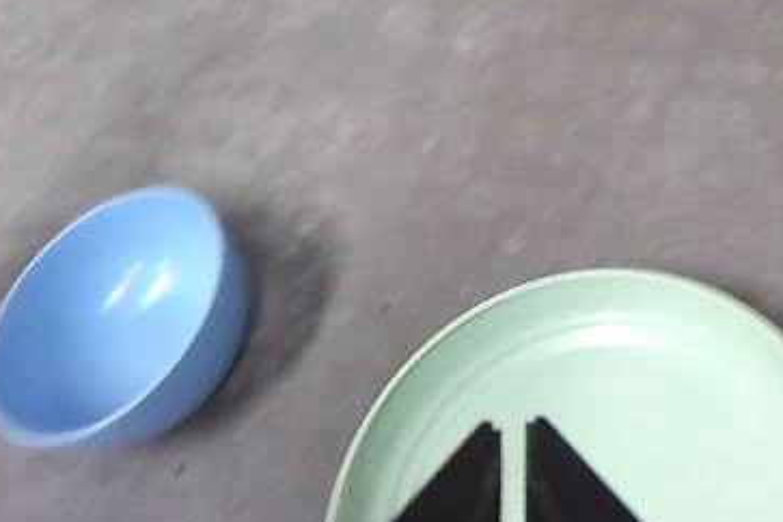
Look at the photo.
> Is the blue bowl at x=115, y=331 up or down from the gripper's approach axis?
Down
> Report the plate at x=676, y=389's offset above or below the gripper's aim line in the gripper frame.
12.7 cm down
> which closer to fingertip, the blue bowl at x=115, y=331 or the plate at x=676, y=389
The plate
